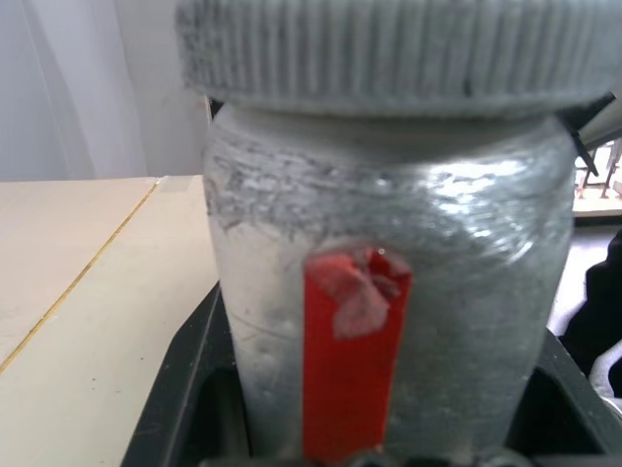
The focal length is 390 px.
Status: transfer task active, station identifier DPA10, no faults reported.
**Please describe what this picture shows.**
The picture shows a close-up of a silvery container with a ridged grey cap and a strip of coloured material on its front, with dark gripper parts around its lower portion and a pale surface to the left.

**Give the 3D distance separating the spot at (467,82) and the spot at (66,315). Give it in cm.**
Just about 32.3 centimetres.

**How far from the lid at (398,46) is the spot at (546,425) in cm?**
approx 6.1 centimetres

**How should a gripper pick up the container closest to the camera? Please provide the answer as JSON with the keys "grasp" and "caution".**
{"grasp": "Close the jaws evenly around the sides of the body, below the cap, and keep it upright.", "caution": "Use moderate force, as the surface is smooth and may slip, and avoid twisting the cap."}

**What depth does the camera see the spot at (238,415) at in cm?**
Roughly 6.2 centimetres from the viewpoint.

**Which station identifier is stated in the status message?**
DPA10

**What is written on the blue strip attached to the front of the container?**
The strip on the container is red rather than blue, and no writing is visible on it.

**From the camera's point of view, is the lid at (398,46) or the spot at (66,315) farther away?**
The spot at (66,315) lies farther out.

